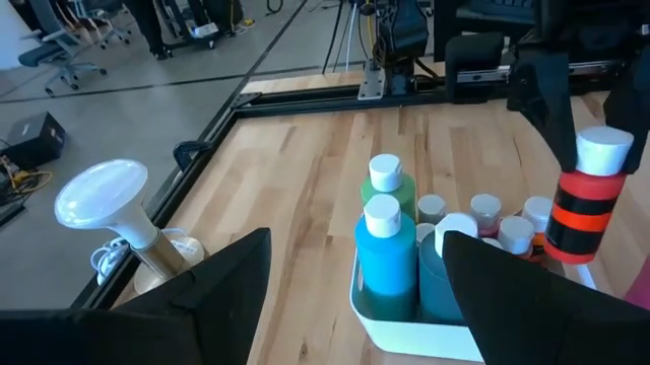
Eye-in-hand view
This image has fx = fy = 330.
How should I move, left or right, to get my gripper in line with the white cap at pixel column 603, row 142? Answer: It's right for the white cap at pixel column 603, row 142.
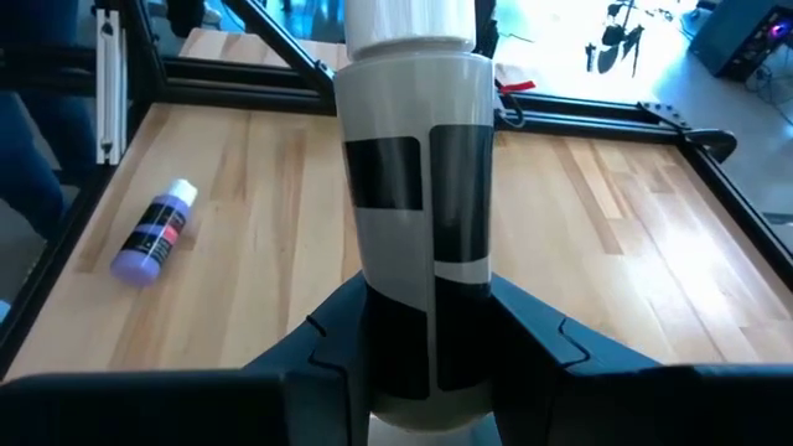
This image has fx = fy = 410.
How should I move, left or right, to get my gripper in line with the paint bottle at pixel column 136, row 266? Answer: It's left for the paint bottle at pixel column 136, row 266.
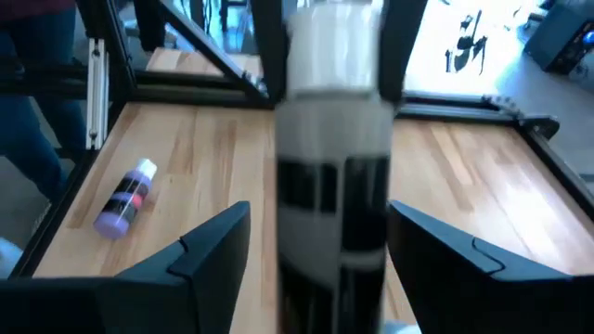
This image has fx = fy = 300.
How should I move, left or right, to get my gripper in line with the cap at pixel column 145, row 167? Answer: It's left for the cap at pixel column 145, row 167.
